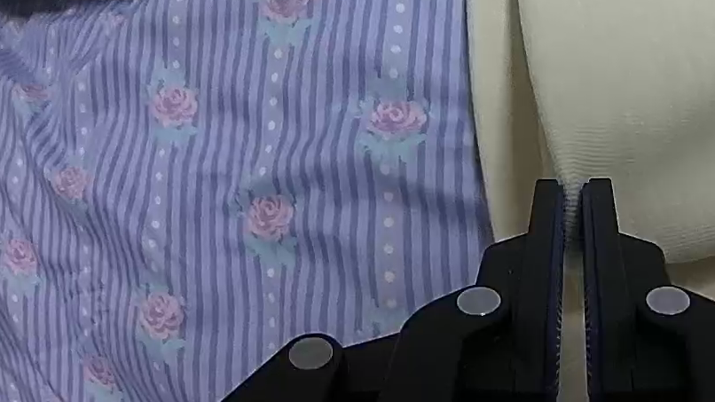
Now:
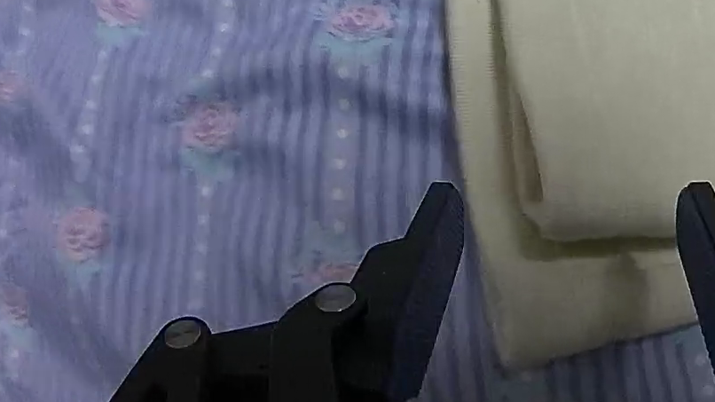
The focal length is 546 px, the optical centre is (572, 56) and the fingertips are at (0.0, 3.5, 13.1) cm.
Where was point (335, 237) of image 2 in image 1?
[390, 312]
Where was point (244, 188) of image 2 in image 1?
[305, 271]
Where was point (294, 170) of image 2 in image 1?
[348, 255]
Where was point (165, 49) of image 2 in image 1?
[220, 146]
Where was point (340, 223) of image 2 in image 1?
[393, 301]
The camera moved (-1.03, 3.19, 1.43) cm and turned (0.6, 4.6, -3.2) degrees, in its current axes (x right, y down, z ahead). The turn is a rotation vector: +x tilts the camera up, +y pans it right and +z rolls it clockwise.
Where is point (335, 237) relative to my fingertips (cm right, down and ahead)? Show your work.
Same point in image 1: (390, 312)
Lens distortion: too large to triangulate
Depth by eye ≈ 14.3 cm
Right of the camera ≈ -7.0 cm
Down from the camera ≈ 5.3 cm
Offset = (right, down, depth) - fingertips = (-7.0, 5.3, 14.3) - (0.0, 3.5, 13.1) = (-7.0, 1.8, 1.2) cm
Between the fingers? no
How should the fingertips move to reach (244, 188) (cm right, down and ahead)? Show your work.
Same point in image 1: (305, 271)
Lens distortion: too large to triangulate
Depth by eye ≈ 14.3 cm
Right of the camera ≈ -10.2 cm
Down from the camera ≈ 4.1 cm
Offset = (right, down, depth) - fingertips = (-10.2, 4.1, 14.3) - (0.0, 3.5, 13.1) = (-10.2, 0.6, 1.2) cm
Between the fingers? no
